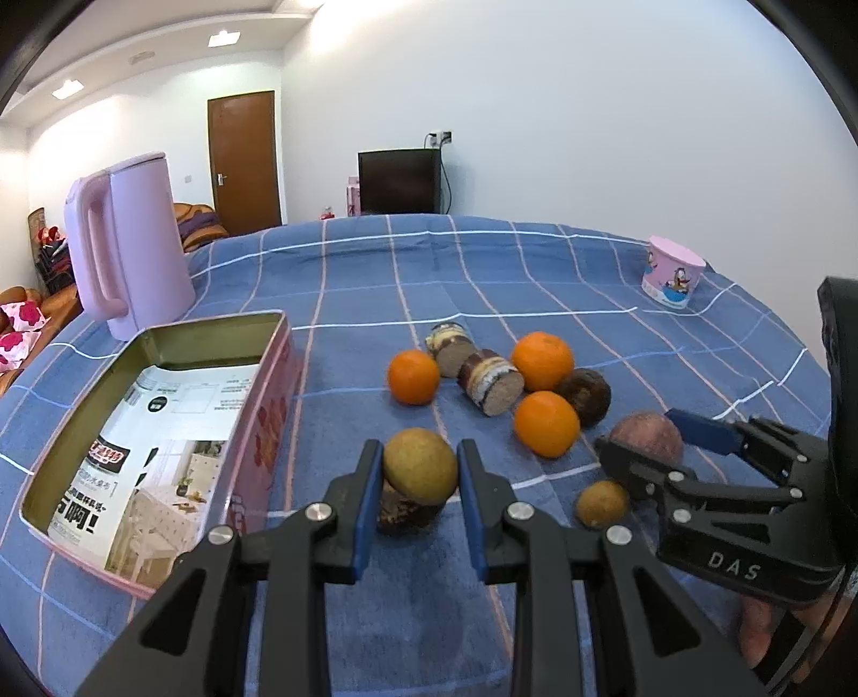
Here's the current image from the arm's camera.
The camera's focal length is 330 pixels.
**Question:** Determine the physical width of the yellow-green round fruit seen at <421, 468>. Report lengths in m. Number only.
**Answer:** 0.028

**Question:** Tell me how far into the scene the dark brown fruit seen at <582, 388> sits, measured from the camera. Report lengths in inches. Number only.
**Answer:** 7.3

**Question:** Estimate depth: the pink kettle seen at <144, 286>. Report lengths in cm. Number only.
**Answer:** 27.1

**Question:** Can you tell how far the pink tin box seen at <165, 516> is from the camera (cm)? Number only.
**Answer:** 12.7

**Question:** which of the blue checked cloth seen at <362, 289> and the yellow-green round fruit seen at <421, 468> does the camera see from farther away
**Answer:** blue checked cloth

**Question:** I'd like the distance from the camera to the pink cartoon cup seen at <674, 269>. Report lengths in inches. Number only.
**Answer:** 13.7

